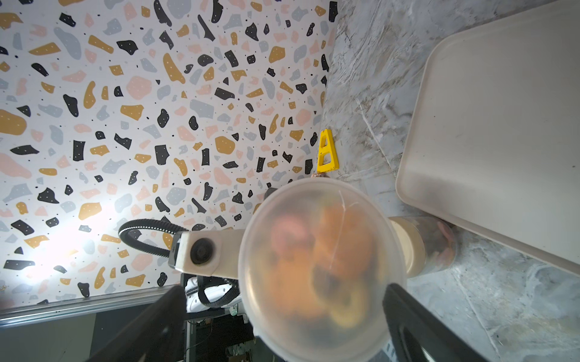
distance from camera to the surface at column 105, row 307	24.8 in
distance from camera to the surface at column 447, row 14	13.5 in
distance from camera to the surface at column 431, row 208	13.8 in
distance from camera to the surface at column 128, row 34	20.4 in
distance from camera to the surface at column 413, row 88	15.6 in
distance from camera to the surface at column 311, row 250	4.1 in
